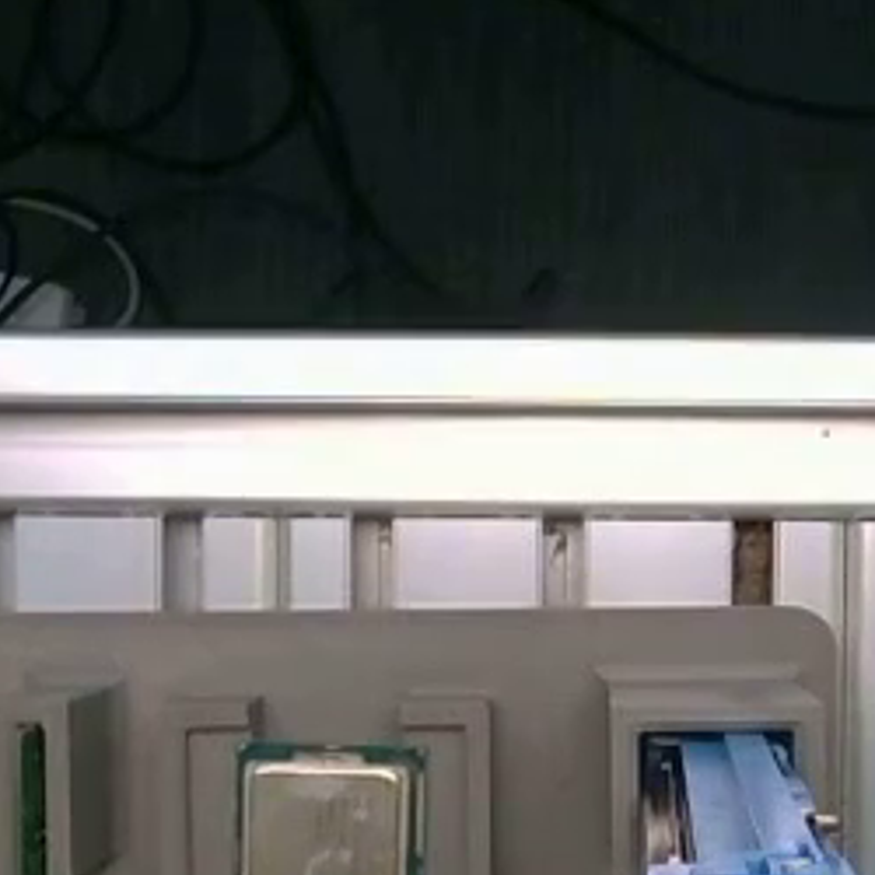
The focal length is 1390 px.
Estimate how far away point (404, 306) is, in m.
1.091
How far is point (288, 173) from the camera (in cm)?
108.9
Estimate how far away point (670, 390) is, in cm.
28.8
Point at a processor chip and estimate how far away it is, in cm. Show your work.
Position in the image: (327, 817)
Endpoints: (239, 836), (417, 840)
Span in the image = √((417 − 239)² + (840 − 836)²) = 178 px
Physical span ≈ 3.5 cm
Depth = focal length × physical span ÷ span in the image = 1390 × 3.5 ÷ 178 = 27.3 cm
